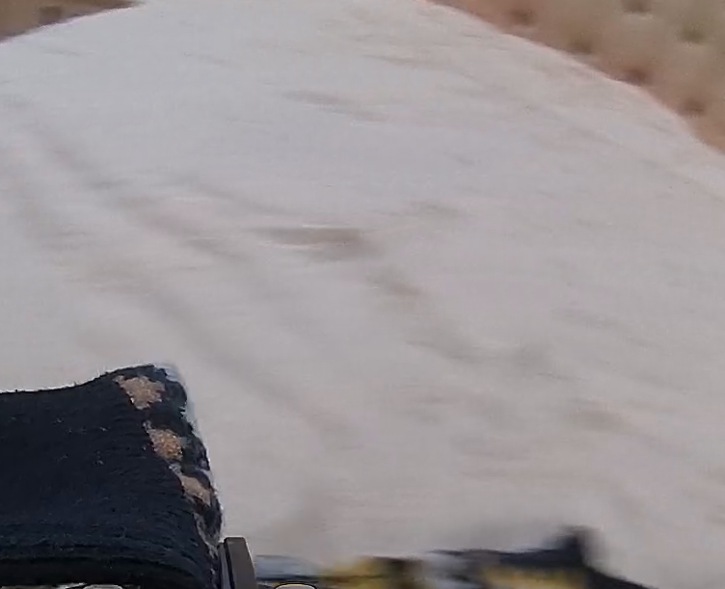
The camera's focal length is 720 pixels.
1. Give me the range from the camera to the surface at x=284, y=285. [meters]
Close to 0.500 meters.
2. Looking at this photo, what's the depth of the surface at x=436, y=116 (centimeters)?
Approximately 98.0 centimeters.
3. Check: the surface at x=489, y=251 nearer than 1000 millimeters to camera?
yes
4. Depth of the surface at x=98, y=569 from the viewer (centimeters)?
Approximately 8.9 centimeters.
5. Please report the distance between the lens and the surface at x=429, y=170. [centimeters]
Estimated at 80.3 centimeters.
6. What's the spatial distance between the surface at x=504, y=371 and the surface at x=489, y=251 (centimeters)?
Just about 18.7 centimeters.
